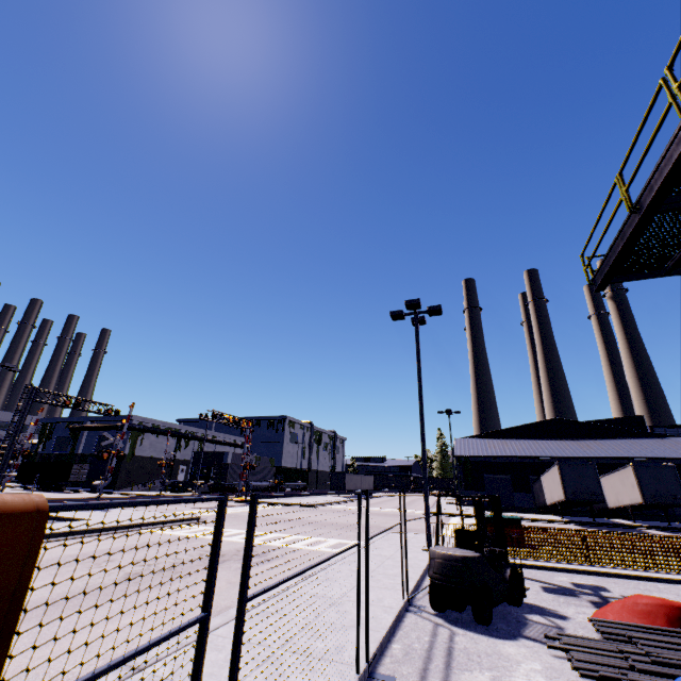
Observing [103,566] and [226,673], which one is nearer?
[226,673]

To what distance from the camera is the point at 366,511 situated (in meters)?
5.31

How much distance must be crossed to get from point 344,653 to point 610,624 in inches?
196

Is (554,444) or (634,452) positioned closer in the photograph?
(634,452)

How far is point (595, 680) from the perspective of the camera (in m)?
4.66

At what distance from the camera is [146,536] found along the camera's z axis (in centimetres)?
1485

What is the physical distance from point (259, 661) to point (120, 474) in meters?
57.3

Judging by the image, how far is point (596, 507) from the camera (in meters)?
34.5

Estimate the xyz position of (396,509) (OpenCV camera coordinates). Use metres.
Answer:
(5.97, 18.03, 36.41)

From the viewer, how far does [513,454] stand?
37062 millimetres

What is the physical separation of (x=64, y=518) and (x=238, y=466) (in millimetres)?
31548

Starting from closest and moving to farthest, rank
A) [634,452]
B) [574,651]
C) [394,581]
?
[574,651] < [394,581] < [634,452]

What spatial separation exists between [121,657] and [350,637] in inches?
199

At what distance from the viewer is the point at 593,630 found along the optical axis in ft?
20.8

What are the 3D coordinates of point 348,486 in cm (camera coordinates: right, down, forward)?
(130, 2385, 5550)

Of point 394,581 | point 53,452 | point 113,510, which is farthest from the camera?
point 53,452

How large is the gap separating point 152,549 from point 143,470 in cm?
5007

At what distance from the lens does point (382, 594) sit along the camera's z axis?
746 cm

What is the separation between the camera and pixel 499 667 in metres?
4.90

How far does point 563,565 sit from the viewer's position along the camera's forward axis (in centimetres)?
1096

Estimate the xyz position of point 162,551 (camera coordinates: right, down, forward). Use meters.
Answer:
(-6.32, 7.49, 12.08)

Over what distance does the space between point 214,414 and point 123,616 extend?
30.4 metres

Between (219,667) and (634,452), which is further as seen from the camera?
(634,452)
